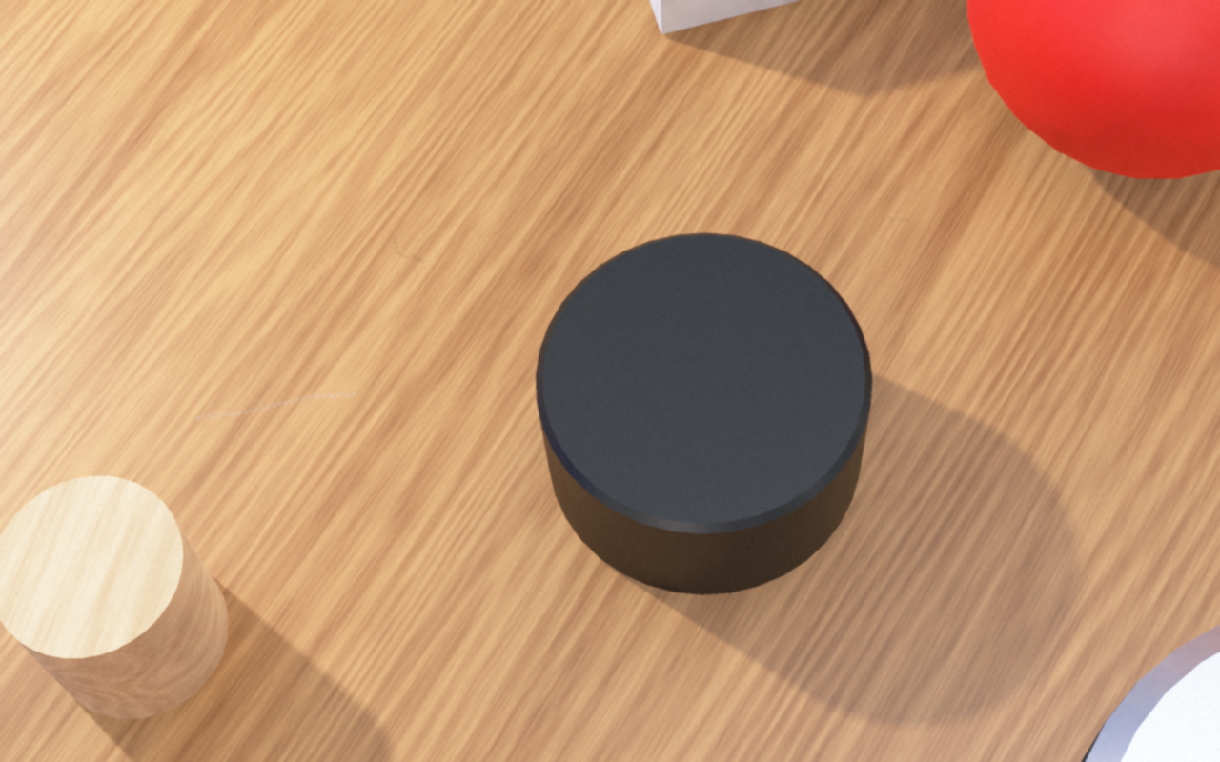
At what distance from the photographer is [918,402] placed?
325 mm

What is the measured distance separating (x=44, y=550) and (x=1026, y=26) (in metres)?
0.171

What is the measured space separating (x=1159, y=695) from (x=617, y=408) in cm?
8.9

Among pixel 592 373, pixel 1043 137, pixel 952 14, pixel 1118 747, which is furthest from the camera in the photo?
pixel 952 14

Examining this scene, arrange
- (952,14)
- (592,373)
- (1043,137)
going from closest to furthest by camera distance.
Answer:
(592,373) → (1043,137) → (952,14)

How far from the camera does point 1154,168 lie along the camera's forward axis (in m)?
0.318

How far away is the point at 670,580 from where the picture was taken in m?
0.307

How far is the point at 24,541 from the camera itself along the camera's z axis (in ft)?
0.948

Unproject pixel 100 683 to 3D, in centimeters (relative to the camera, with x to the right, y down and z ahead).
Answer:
(-7.6, 4.5, 29.1)

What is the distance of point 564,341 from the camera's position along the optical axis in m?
0.302

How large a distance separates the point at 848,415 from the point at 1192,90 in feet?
0.241

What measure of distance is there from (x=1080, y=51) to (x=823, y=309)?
0.057 metres

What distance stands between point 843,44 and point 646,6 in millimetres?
38

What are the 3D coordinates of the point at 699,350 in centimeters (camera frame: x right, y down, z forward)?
(1.4, -0.5, 30.0)

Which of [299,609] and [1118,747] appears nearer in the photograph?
[1118,747]

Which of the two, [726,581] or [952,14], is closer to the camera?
[726,581]

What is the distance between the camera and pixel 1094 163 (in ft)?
1.058

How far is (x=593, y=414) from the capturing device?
0.296m

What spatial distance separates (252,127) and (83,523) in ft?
0.314

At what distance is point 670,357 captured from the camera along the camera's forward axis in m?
0.300

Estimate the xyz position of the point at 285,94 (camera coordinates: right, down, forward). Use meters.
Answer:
(-0.060, -0.053, 0.359)

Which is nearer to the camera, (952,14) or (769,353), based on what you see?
(769,353)

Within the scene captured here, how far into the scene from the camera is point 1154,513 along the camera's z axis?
31.4 cm
